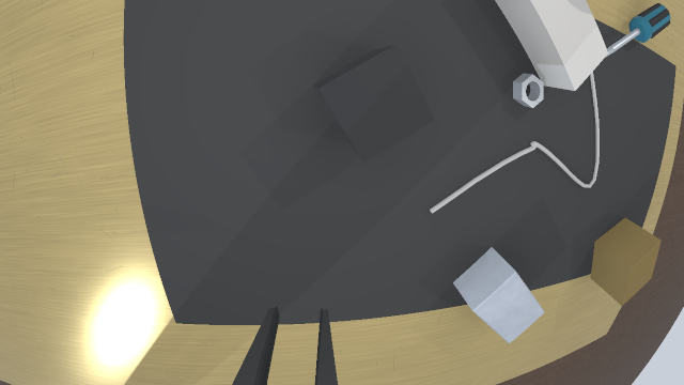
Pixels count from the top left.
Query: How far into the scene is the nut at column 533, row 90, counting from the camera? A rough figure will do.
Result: 18 centimeters, roughly.
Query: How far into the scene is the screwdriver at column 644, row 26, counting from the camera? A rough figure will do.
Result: 15 centimeters, roughly.
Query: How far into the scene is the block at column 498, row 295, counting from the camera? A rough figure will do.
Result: 20 centimeters, roughly.
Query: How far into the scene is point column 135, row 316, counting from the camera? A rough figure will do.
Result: 20 centimeters, roughly.
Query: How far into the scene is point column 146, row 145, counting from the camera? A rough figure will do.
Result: 16 centimeters, roughly.
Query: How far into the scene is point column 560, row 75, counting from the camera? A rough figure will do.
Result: 16 centimeters, roughly.
